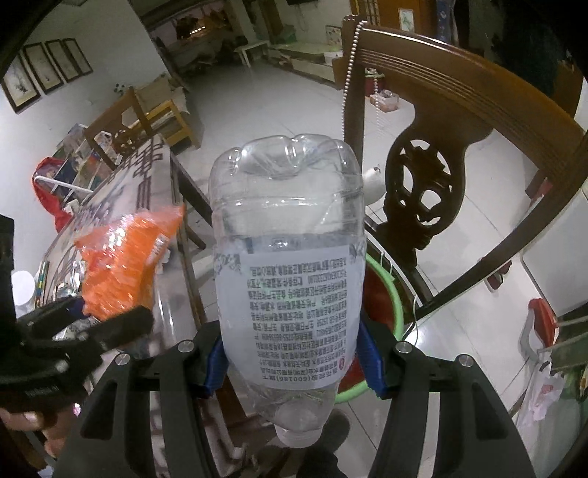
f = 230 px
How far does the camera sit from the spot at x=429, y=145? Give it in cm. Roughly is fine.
approximately 27 centimeters

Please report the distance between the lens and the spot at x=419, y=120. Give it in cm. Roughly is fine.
approximately 26 centimeters

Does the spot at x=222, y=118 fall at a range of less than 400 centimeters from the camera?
yes

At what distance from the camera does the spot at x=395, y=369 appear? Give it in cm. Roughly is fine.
approximately 7 centimeters

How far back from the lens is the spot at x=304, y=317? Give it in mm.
approximately 67 millimeters

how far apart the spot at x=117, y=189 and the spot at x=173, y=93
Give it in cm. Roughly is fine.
approximately 292 centimeters

